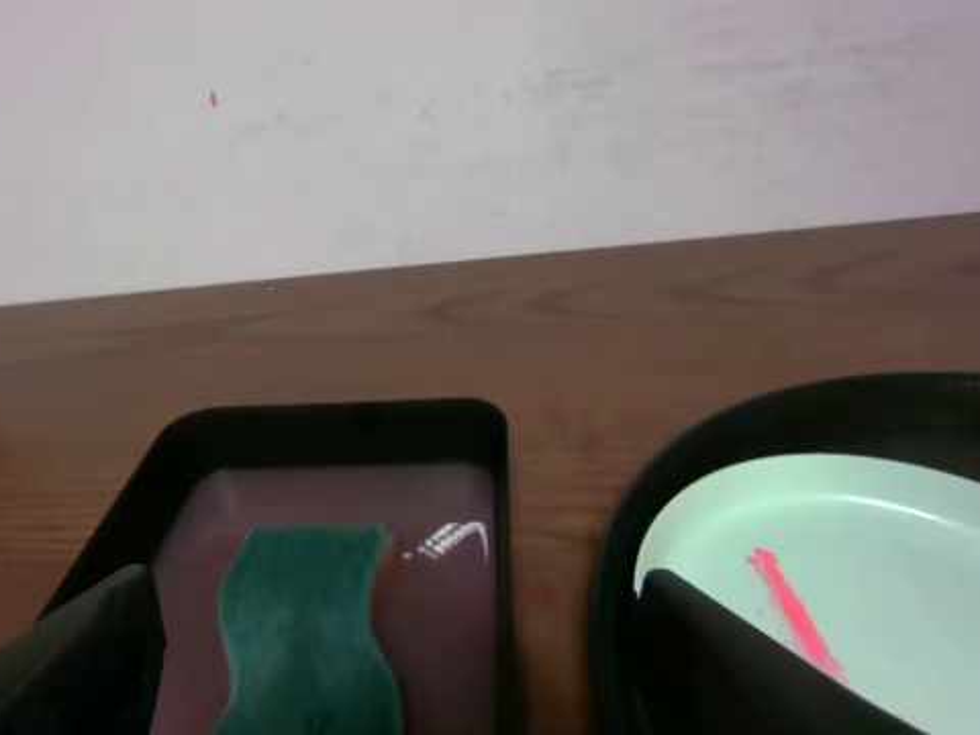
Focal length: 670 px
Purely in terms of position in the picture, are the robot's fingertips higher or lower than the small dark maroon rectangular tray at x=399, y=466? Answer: lower
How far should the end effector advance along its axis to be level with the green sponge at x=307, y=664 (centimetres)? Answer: 10.1 cm
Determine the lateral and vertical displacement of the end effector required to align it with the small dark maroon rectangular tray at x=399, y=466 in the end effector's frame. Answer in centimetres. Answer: 0.1 cm to the right / 14.1 cm down
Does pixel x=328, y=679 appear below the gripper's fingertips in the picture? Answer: yes
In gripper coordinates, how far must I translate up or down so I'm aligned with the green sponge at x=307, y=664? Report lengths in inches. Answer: 5.3 in down
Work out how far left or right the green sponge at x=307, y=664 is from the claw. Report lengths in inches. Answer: 1.3 in to the left
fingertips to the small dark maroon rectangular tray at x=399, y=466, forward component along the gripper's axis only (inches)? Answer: 9.5 in
